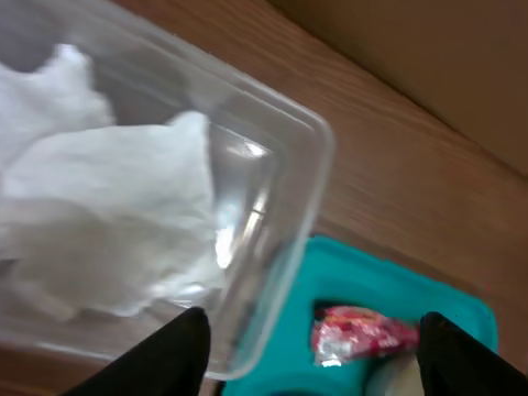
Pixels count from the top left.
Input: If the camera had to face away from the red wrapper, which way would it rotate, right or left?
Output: Left
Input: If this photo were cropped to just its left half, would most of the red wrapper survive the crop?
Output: No
